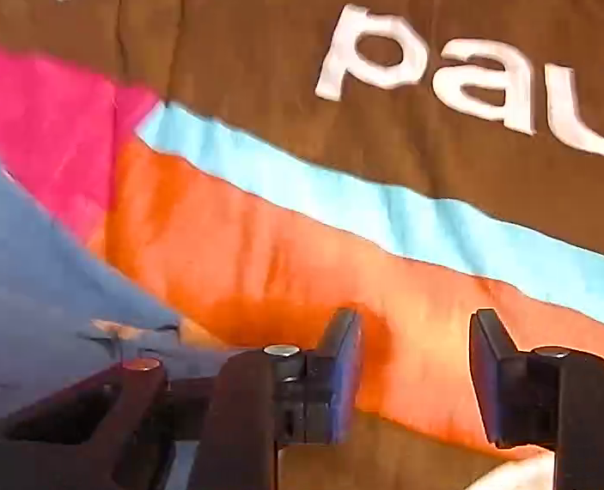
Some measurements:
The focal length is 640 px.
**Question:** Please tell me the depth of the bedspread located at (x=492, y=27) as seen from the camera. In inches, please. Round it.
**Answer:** The camera's distance to the bedspread located at (x=492, y=27) comes out to 12 in.

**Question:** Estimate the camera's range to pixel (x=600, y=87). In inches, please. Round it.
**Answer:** The distance from the camera to pixel (x=600, y=87) is 11 in.

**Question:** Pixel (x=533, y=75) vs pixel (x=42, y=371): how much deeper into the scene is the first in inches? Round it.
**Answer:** Pixel (x=533, y=75) sits deeper in the scene than pixel (x=42, y=371), by 3 in.

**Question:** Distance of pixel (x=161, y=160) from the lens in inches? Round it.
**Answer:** The estimated depth of pixel (x=161, y=160) from the camera is 10 in.

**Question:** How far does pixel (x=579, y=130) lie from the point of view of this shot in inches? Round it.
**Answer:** The z-distance from the camera to pixel (x=579, y=130) is 10 in.

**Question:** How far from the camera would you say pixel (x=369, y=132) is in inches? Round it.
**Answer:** The estimated depth of pixel (x=369, y=132) from the camera is 10 in.

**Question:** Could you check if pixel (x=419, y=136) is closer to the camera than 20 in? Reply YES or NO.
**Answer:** YES

